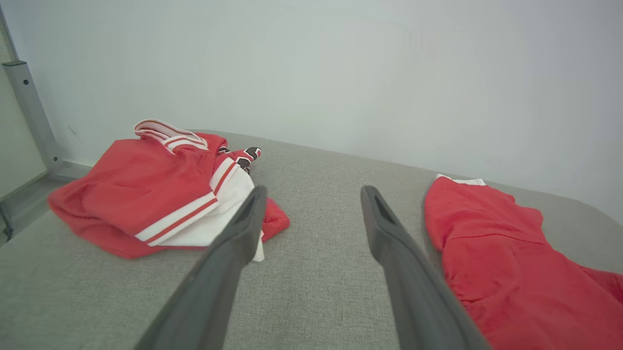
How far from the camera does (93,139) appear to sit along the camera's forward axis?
679 millimetres

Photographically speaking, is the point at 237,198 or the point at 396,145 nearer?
the point at 237,198

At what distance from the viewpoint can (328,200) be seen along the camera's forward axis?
1.030 ft

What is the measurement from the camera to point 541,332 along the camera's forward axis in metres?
0.18

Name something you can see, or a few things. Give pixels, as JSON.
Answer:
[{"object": "grey metal post", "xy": [29, 102]}]

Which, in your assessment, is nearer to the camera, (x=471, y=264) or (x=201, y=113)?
(x=471, y=264)

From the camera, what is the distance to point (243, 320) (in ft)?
0.60

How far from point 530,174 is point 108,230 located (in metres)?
0.95

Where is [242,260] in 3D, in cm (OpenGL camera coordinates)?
(-2.3, -3.1, -7.8)

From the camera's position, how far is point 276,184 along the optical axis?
327 mm

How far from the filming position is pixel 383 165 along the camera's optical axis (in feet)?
1.46

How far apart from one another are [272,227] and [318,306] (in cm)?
8.6

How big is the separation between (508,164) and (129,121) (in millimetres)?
1080

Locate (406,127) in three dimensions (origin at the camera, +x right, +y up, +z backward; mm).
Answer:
(249, 109, -612)

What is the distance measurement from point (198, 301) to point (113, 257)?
218mm

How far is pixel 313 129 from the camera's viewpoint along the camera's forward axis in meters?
0.62

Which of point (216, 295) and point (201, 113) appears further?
point (201, 113)

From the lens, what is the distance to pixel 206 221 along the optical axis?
0.21 m
